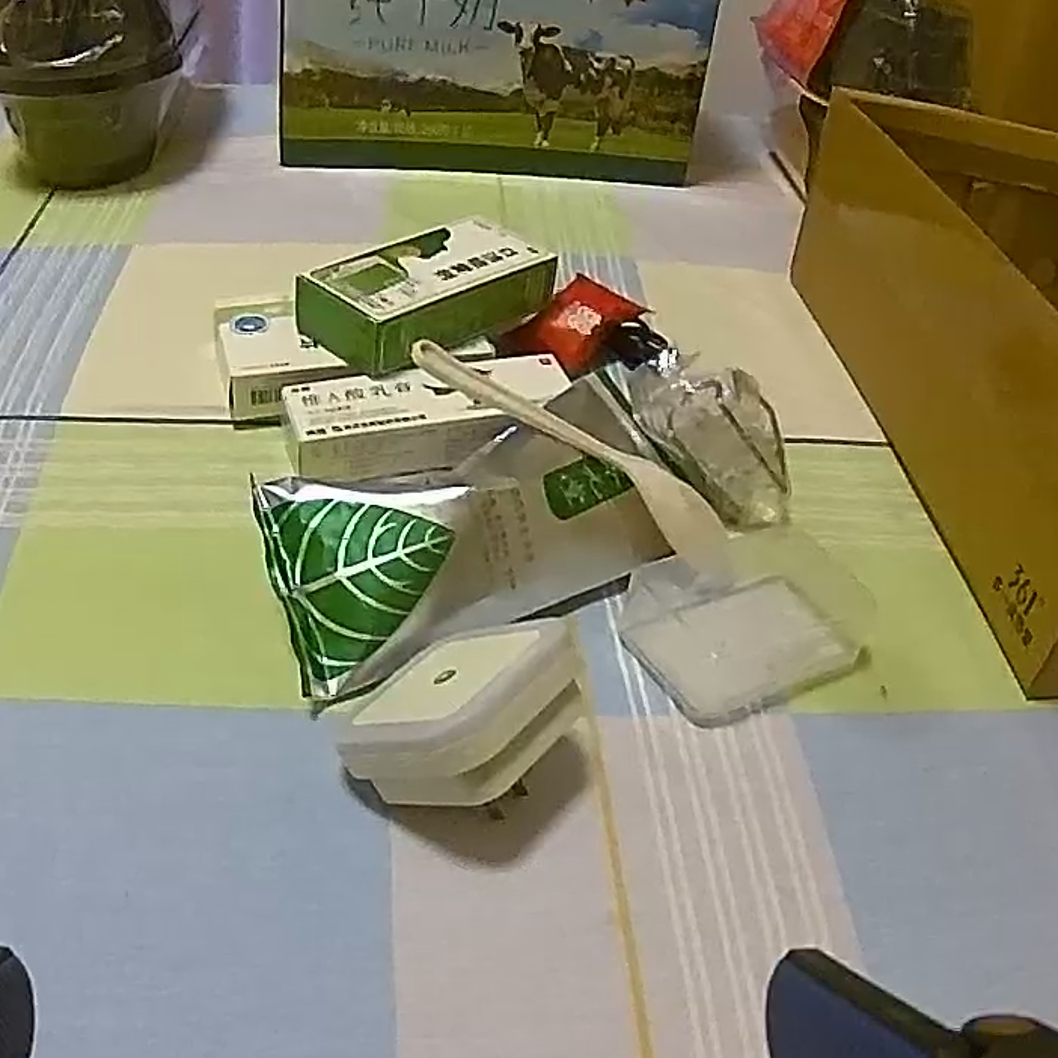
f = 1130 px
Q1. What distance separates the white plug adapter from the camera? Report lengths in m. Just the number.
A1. 0.314

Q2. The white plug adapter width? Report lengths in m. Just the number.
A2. 0.076

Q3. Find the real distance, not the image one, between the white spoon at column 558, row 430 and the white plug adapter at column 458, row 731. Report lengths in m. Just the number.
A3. 0.161

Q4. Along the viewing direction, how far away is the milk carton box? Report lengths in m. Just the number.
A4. 0.607

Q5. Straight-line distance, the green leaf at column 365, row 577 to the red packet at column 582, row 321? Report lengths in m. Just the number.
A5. 0.220

